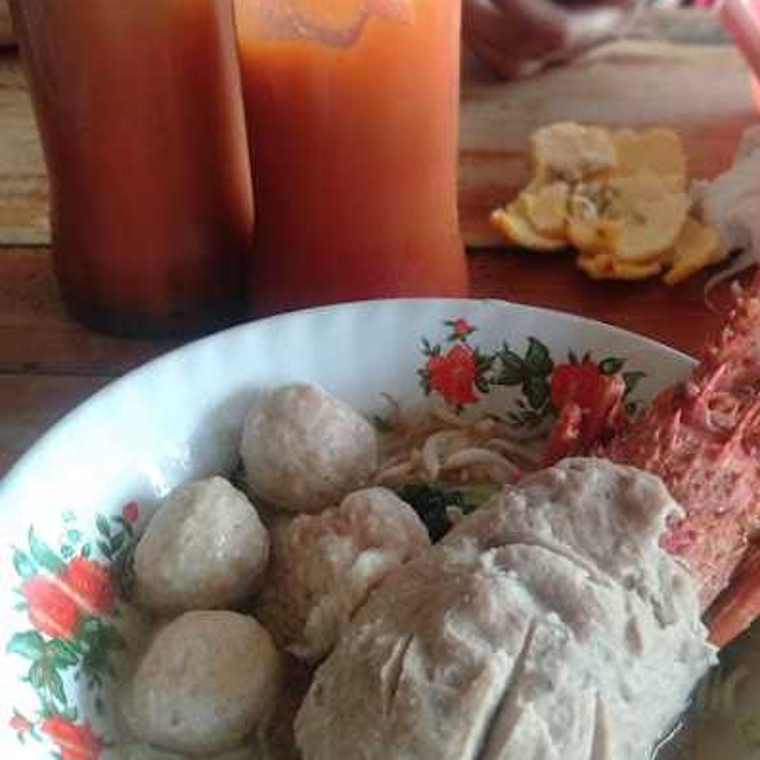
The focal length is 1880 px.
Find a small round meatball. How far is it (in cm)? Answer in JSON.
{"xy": [334, 567], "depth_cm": 45.5}
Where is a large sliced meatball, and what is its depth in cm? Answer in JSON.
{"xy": [504, 697], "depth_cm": 40.6}
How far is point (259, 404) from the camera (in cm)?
48.8
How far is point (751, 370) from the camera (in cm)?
49.2
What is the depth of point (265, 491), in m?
0.486
